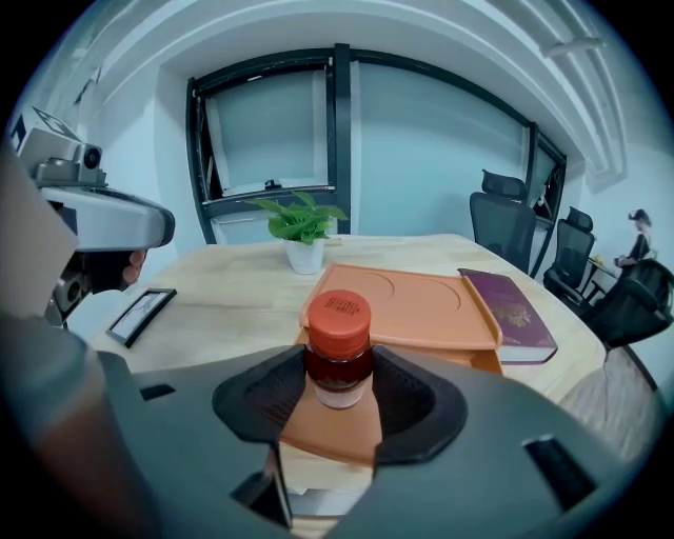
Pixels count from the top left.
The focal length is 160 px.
**In this image, which is closer: the surface at x=248, y=162 or the red cap @ x=338, y=312? Tell me briefly.**
the red cap @ x=338, y=312

**Give the depth of the small bottle @ x=338, y=353 relative to the camera. In millimeters, please. Answer in a sentence.**
I'd estimate 84 mm.

**how far away is the box lid @ x=411, y=300 from the camera in this shot
In millimeters, please. Tell me briefly.**
208 mm, roughly.

**Estimate how far the red cap @ x=338, y=312 lies from the box lid @ x=411, y=300 in the physical scene. In millimeters, please. Tell me briefly.**
Roughly 157 mm.

**What's the range from the camera to the surface at x=487, y=276 in millimeters? Tell me briefly.**
294 mm or so.

